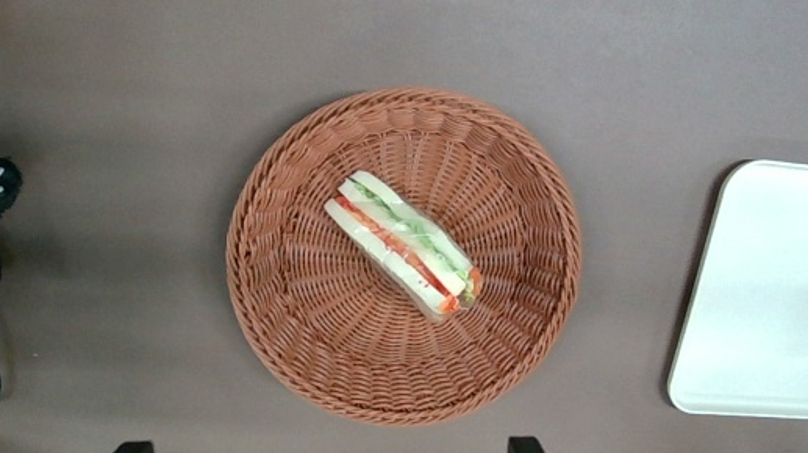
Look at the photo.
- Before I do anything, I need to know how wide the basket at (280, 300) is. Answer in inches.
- 11.5 in
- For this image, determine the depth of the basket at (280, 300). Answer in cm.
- Close to 53.6 cm.
